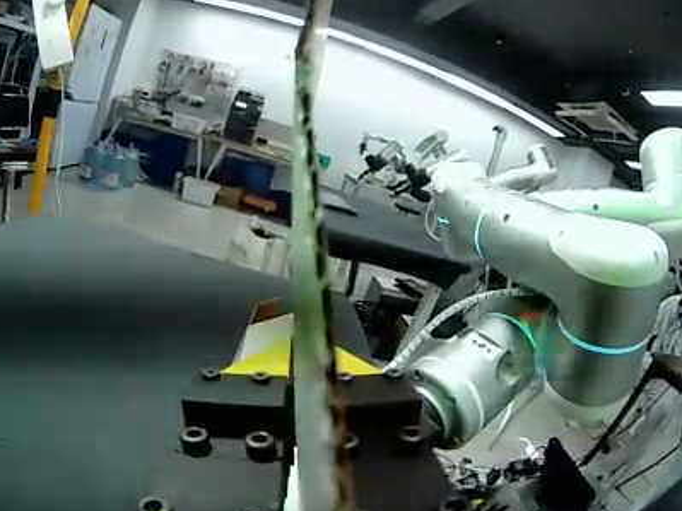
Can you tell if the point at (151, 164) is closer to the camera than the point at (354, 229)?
no

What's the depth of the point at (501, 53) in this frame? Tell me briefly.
14.1 ft or so.

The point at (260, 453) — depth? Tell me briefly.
About 0.2 ft from the camera.

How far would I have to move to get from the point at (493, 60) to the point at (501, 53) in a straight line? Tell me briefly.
The distance is about 0.7 ft.

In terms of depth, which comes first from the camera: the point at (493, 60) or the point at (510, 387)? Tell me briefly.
The point at (510, 387) is closest.

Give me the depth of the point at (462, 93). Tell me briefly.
Around 15.5 ft.

